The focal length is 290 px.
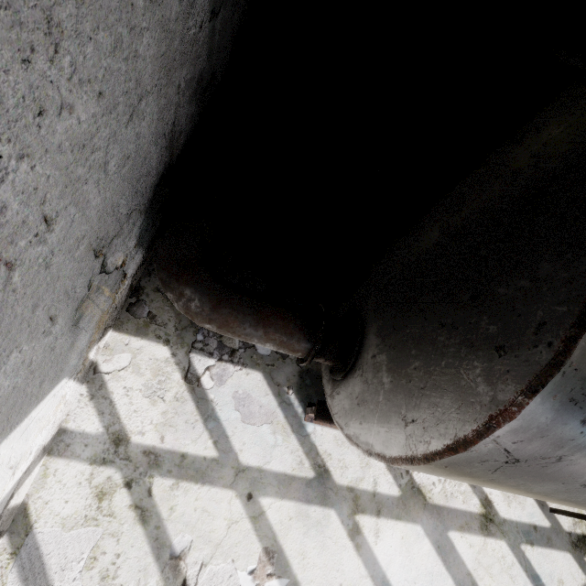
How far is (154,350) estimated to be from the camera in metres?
3.75

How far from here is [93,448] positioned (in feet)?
10.4

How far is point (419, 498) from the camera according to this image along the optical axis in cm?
412

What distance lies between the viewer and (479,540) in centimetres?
416

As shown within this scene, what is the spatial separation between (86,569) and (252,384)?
2317mm

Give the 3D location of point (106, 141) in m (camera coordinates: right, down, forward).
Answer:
(-1.39, -1.13, 2.18)

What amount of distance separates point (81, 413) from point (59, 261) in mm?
2049

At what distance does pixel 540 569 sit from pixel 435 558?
73.8 inches

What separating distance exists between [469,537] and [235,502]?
339 cm

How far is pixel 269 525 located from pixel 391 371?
8.11ft

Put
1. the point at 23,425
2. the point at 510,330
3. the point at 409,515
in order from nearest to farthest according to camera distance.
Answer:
the point at 510,330, the point at 23,425, the point at 409,515

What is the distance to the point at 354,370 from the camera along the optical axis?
3170 mm

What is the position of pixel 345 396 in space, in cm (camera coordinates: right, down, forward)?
(57, 112, 318)

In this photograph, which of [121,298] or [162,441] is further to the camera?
[121,298]

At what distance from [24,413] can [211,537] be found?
2280 mm

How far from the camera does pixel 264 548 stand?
330 cm

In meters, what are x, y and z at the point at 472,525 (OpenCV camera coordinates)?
(2.59, 3.34, 4.22)

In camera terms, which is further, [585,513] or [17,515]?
[585,513]

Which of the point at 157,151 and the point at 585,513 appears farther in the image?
the point at 585,513

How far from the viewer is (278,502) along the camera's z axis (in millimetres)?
3537

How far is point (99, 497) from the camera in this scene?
303cm

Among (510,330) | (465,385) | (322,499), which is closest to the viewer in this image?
(510,330)

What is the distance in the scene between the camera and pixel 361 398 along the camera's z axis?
9.41 ft
